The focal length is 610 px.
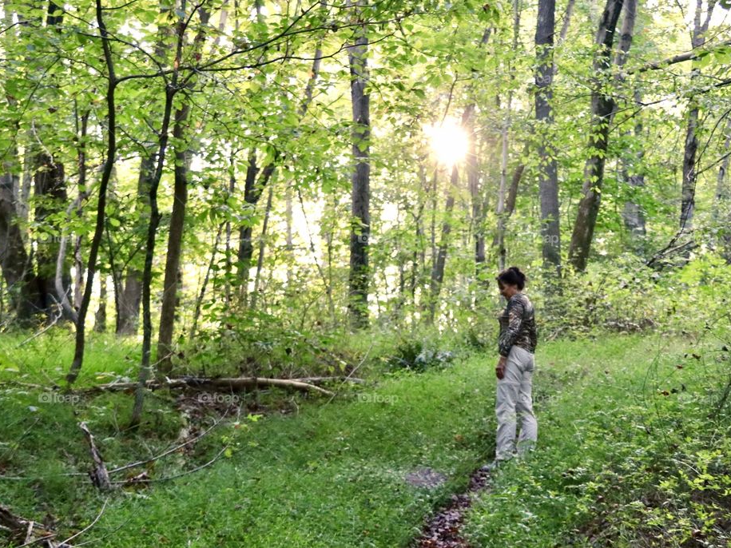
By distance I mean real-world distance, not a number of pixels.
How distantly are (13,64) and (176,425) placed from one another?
518 cm

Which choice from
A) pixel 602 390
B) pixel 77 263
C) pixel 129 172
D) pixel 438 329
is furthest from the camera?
pixel 129 172

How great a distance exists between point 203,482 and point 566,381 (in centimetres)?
627

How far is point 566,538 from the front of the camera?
519 centimetres

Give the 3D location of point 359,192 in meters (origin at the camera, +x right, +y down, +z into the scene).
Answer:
(-0.14, -2.12, 15.74)

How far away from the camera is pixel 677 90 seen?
8.78 m

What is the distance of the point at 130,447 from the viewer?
718 centimetres

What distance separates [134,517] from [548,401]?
601cm

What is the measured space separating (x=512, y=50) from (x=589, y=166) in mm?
3379

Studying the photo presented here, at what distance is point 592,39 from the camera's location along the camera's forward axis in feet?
69.2

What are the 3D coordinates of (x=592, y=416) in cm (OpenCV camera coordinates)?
(281, 177, 757)

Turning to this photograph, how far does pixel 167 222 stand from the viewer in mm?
9969

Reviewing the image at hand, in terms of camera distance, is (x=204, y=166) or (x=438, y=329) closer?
(x=204, y=166)

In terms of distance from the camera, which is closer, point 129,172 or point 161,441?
point 161,441

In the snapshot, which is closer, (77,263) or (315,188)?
(315,188)

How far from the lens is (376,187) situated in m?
29.5

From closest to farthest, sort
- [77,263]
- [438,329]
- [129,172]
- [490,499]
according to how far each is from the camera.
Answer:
[490,499] → [77,263] → [438,329] → [129,172]

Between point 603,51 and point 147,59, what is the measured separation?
10609 millimetres

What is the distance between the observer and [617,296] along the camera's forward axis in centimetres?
1369

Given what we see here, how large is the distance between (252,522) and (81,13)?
278 inches

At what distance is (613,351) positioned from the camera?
1205 cm

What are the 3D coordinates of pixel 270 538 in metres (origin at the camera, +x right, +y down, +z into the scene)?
(-0.86, 2.41, 5.54)

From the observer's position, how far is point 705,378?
25.1ft
